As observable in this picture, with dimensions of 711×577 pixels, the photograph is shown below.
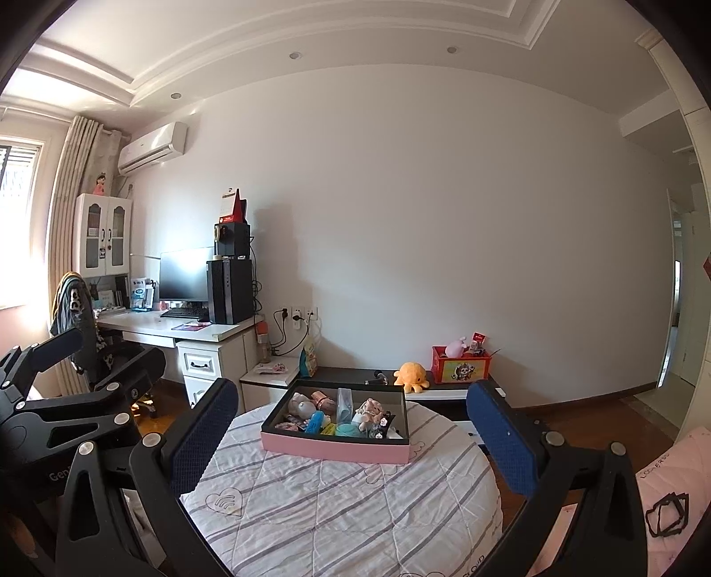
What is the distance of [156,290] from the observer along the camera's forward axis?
1.840 metres

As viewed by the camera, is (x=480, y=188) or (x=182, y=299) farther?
(x=182, y=299)

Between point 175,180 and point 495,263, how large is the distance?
2464mm

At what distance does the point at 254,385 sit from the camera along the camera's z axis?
1394 mm

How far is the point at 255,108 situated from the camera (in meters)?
1.586

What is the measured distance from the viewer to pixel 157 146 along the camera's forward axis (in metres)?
1.537

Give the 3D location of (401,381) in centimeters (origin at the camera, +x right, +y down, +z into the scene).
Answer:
(26.9, 41.6, 140.7)

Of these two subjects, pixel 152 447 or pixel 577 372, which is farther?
pixel 577 372

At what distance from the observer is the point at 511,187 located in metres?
1.453

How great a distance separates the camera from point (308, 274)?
65.89 inches

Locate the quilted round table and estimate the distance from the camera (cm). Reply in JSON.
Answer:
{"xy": [347, 511], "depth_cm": 32.2}

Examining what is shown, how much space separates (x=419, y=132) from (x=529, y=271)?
1155 millimetres

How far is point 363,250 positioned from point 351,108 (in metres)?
1.026

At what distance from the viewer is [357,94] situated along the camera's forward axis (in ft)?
4.906

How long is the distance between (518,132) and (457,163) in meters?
0.609

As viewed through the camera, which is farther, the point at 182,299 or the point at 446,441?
the point at 182,299

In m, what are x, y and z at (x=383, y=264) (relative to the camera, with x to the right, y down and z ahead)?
(0.194, -0.237, 1.612)

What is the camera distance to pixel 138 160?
1620 millimetres
